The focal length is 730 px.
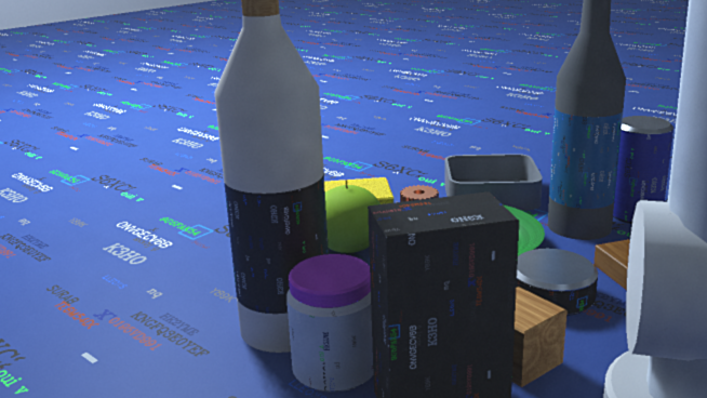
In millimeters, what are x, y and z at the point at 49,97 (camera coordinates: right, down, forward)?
(-665, -221, 1606)

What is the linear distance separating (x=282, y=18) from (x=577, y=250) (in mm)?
1980

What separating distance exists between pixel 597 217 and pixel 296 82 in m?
0.432

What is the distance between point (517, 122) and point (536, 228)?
50.5 cm

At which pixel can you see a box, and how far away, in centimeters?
(442, 309), 52.2 centimeters

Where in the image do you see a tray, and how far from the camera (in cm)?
(495, 172), 103.6 cm

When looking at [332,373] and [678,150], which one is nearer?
[678,150]

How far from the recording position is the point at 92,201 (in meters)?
1.025

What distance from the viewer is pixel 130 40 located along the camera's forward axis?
2275mm

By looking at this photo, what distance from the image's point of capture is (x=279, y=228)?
2.029ft

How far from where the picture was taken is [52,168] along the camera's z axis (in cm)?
116.6

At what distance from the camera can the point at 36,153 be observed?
1.242 meters

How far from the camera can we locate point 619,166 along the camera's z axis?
871 mm

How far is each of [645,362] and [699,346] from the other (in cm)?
10.7

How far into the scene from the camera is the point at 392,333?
0.520 meters

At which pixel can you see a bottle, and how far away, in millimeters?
(269, 169), 598 millimeters

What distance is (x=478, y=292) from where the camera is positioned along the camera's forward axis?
523mm

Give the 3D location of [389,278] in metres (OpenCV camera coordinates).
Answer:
(0.025, 0.055, 0.503)

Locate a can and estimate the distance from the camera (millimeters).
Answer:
[559,278], 697 millimeters
